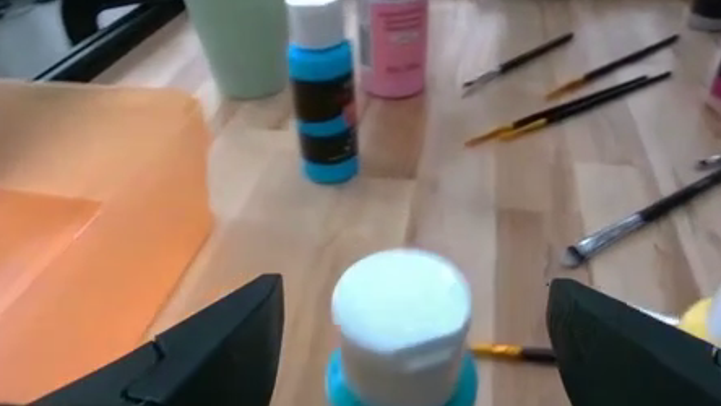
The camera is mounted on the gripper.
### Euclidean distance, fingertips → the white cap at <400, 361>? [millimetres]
25 millimetres

